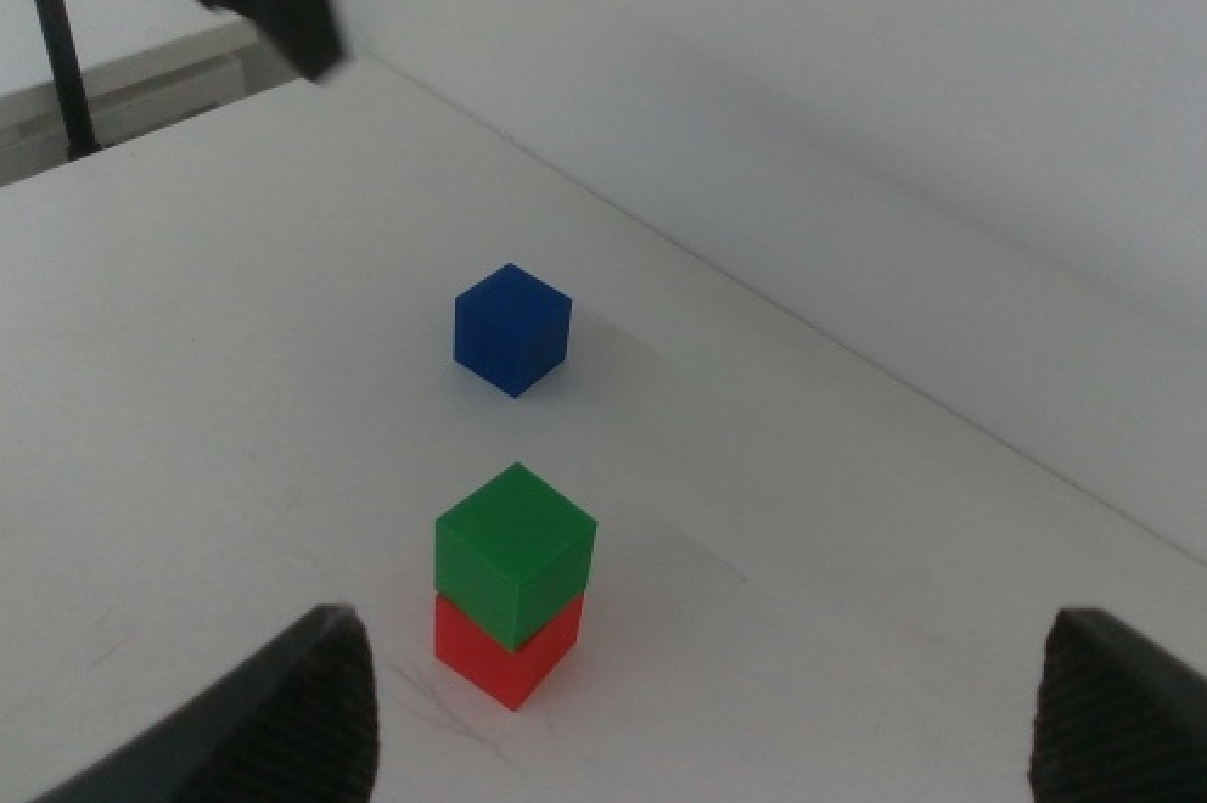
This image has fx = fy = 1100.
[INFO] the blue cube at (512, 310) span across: 74 mm
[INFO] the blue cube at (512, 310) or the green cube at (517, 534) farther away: the blue cube
